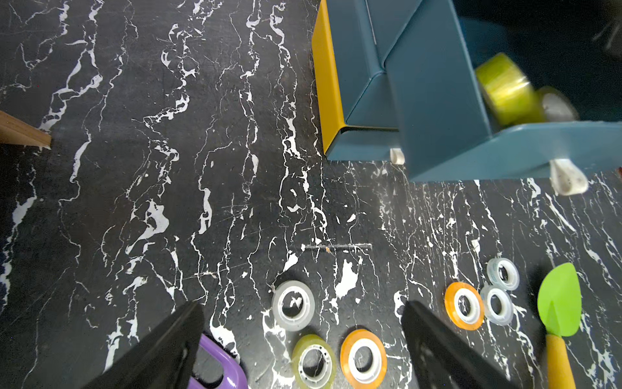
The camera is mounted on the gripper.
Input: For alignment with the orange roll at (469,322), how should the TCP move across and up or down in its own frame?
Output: Right by 216 millimetres, then down by 184 millimetres.
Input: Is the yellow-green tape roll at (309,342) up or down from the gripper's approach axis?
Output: Down.
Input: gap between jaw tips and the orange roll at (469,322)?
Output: 307 millimetres.
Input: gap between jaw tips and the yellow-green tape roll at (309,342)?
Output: 167 millimetres.
